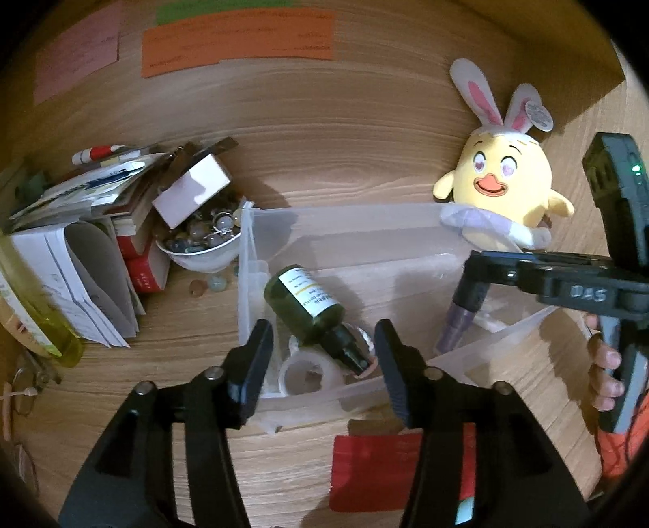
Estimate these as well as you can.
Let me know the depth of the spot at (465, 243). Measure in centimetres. 27.9
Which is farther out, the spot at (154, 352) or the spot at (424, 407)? spot at (154, 352)
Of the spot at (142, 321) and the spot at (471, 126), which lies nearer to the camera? spot at (142, 321)
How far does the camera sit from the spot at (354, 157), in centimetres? 30.0
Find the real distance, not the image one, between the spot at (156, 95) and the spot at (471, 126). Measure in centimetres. 43.2
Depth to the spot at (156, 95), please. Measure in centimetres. 17.4
